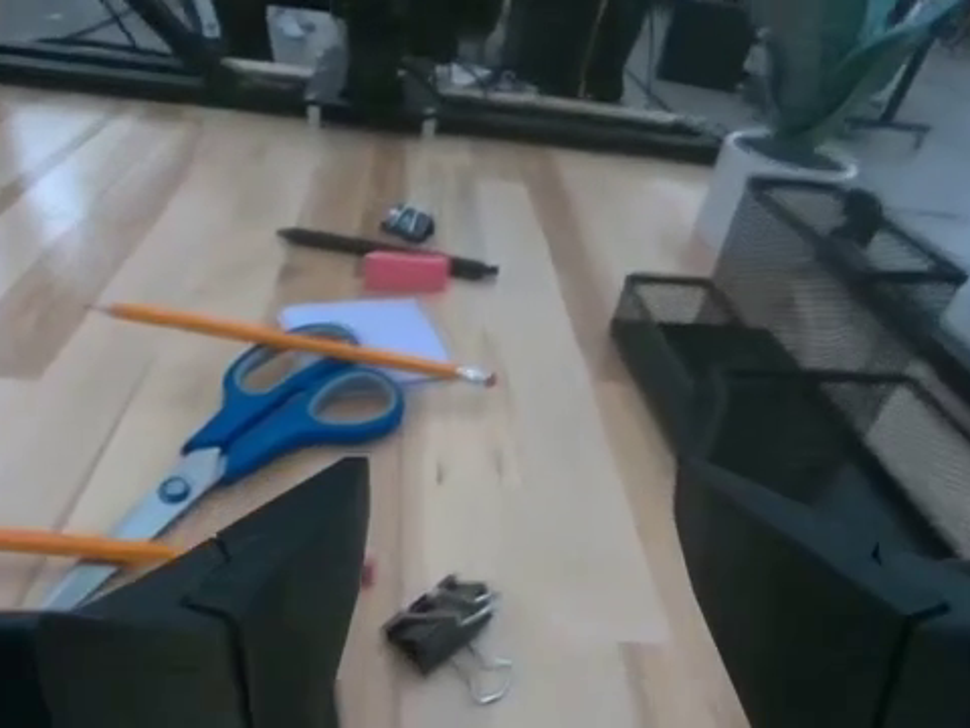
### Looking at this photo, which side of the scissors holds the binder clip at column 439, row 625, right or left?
right

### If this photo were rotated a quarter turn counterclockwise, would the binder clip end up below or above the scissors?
above

